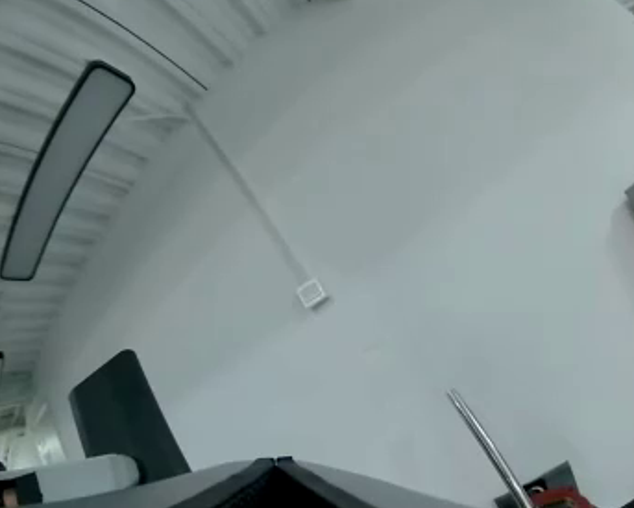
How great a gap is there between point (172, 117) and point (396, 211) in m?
1.311

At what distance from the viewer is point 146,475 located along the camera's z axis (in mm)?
122

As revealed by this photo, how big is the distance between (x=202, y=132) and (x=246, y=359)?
1.177 metres

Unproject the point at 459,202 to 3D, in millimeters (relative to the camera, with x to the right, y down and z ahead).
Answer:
(470, -182, 908)

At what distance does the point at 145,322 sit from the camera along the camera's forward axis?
50.39 inches

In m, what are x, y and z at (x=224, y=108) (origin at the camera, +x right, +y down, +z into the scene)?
(-0.451, -0.773, 1.362)

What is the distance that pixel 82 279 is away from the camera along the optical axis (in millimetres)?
1597

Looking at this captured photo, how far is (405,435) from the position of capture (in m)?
0.794

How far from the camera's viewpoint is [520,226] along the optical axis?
2.721 ft

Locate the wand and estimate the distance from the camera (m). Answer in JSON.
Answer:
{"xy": [490, 459], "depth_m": 0.522}

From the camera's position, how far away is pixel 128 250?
1.434m

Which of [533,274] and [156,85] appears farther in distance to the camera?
[156,85]

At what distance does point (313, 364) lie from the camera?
0.949 metres

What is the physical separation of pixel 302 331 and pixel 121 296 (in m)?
1.176

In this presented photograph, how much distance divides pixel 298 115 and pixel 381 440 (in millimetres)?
1319

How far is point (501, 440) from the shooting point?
694mm

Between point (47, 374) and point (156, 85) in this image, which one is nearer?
point (156, 85)

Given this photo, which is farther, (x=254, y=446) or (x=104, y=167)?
(x=104, y=167)
